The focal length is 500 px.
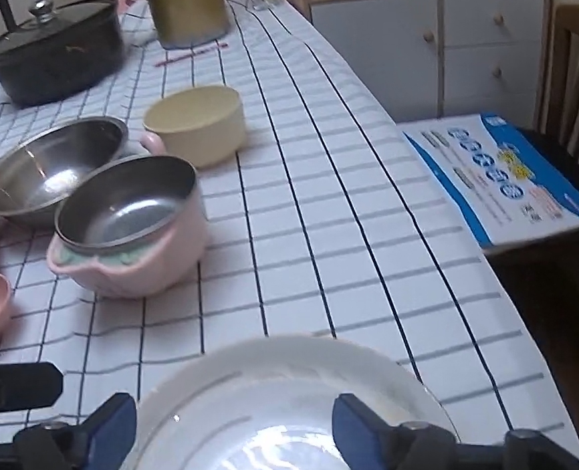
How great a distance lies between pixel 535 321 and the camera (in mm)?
1152

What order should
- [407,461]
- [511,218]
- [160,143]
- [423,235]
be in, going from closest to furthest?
1. [407,461]
2. [423,235]
3. [160,143]
4. [511,218]

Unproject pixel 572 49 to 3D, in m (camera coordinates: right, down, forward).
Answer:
(0.651, -0.435, 0.947)

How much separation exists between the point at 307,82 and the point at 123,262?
423mm

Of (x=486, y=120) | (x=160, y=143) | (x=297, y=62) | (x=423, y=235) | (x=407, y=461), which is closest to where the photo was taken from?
(x=407, y=461)

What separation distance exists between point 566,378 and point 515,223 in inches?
19.37

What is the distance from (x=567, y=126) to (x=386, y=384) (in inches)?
40.14

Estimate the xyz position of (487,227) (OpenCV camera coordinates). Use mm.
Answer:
(344, -19, 818)

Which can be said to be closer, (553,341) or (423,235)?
(423,235)

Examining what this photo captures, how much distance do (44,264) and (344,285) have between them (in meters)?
0.288

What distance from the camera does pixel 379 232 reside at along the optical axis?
0.415m

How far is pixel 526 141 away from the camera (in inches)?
39.92

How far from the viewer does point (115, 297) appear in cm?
36.8

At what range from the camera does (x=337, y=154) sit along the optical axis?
0.512m

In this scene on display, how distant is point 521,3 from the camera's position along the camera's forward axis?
975mm

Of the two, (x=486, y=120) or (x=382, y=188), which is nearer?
(x=382, y=188)

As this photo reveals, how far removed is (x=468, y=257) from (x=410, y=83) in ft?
2.593

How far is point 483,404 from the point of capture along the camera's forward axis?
0.283m

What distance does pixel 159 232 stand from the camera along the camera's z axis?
34.2 centimetres

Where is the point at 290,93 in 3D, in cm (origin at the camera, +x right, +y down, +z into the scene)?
(0.4, -18.7, 64.0)

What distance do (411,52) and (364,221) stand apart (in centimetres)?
74.0

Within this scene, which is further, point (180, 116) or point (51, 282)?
point (180, 116)

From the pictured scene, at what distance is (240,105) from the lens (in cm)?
51.3
